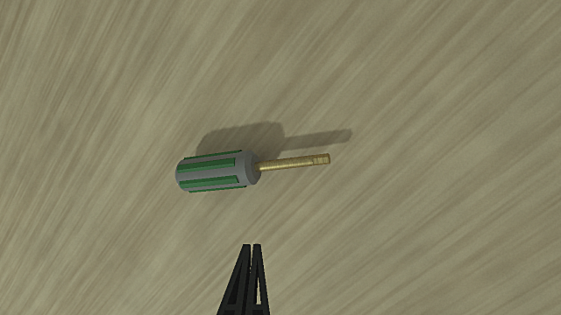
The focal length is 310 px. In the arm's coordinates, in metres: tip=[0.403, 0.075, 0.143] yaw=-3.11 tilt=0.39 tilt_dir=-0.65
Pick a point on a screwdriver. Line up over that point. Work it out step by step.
Screwdriver: pixel (234, 169)
Where the gripper would land: (311, 174)
Error right in the picture ≈ -0.045 m
Error up in the picture ≈ 0.006 m
Picture right, in the arm's axes = (cos(yaw), sin(yaw)) = (cos(-3.11), sin(-3.11)) = (-1.000, -0.032)
Picture up, in the arm's axes = (-sin(yaw), cos(yaw)) = (0.032, -1.000)
Move = error right · picture right + error up · picture up = -0.045 · (-1.000, -0.032) + 0.006 · (0.032, -1.000) = (0.045, -0.005) m
Goal = tip + move = (0.403, 0.075) + (0.045, -0.005) = (0.448, 0.070) m
Length of the move = √(0.045² + (-0.005)²) = 0.045 m
Lined up before the move (within 0.02 m)? 0.045 ≥ 0.02, so no
